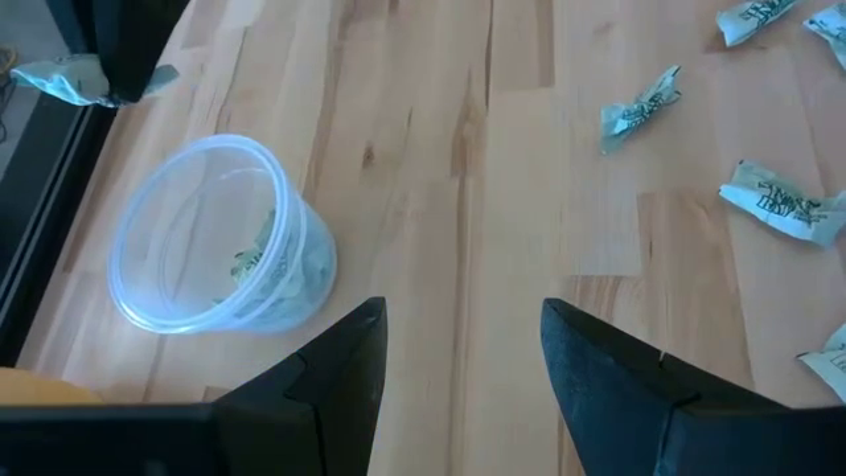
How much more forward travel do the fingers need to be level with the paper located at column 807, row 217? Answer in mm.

100 mm forward.

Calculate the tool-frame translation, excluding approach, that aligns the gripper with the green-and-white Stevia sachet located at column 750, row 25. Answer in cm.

The alignment correction needed for the green-and-white Stevia sachet located at column 750, row 25 in the tool frame is 17.7 cm right and 8.9 cm up.

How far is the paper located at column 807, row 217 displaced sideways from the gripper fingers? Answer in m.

Maybe 0.173 m right.

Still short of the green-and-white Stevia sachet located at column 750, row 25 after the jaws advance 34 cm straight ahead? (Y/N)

N

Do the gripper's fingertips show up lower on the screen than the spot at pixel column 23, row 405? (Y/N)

N.

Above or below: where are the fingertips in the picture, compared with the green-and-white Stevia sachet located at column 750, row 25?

In the picture, the fingertips are below the green-and-white Stevia sachet located at column 750, row 25.

